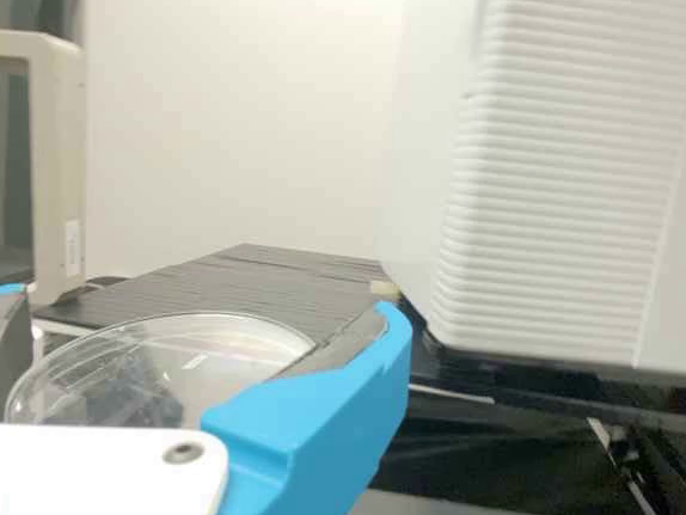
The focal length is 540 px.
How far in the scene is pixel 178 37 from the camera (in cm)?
116.5

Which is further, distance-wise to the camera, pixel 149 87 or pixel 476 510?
pixel 149 87

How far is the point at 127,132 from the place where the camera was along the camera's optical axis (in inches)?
47.76

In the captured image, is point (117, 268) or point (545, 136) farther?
point (117, 268)

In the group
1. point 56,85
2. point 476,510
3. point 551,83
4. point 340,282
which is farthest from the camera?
point 340,282

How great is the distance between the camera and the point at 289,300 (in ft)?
2.094

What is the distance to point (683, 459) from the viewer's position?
485 mm

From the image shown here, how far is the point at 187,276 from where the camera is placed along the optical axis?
73.2 centimetres

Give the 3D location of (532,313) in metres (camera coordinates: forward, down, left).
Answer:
(0.339, 0.036, -0.120)

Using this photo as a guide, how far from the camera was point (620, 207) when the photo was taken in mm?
325

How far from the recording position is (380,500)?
238mm

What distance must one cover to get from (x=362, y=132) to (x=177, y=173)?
0.423 metres

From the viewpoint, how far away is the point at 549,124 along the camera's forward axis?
31.7 centimetres

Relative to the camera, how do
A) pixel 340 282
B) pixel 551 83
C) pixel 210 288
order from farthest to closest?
pixel 340 282 → pixel 210 288 → pixel 551 83

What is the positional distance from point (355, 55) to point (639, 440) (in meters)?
0.856

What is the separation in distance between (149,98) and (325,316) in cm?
84.1

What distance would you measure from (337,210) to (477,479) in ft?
2.266

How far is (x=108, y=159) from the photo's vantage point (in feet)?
4.037

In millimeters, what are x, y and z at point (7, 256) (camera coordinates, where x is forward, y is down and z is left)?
(587, -1, 359)

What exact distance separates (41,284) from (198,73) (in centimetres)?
78.9

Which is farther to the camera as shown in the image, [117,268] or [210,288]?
[117,268]

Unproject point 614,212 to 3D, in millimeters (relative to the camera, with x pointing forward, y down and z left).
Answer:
(326, -28, -165)

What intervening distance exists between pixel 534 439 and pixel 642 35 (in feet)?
1.786
